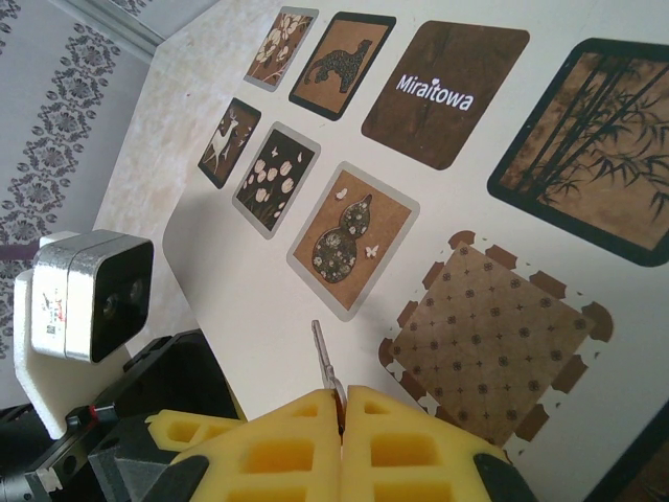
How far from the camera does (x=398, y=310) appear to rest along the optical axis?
4.14 inches

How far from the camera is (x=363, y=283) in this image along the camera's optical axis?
0.115m

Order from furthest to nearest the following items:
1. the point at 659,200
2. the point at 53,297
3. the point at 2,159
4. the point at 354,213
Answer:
the point at 2,159 > the point at 53,297 > the point at 354,213 > the point at 659,200

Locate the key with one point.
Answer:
(325, 361)

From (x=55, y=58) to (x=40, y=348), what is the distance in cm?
66.5

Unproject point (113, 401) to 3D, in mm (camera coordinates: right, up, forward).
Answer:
(-86, -56, 157)

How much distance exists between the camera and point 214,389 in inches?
7.96

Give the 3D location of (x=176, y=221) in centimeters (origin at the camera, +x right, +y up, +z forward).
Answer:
(-8.3, 1.8, 21.5)

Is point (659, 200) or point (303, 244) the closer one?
point (659, 200)

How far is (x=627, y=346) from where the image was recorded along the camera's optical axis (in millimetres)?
70

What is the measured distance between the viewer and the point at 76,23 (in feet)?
2.099

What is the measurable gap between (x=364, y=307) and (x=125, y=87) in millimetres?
752

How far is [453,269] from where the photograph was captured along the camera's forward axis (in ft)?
0.319

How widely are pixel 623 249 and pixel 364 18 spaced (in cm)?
11.9

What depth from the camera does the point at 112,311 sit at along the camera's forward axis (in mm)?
159

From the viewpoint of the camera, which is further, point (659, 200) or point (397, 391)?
point (397, 391)

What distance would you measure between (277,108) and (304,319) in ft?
0.307

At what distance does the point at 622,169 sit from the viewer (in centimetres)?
7.8
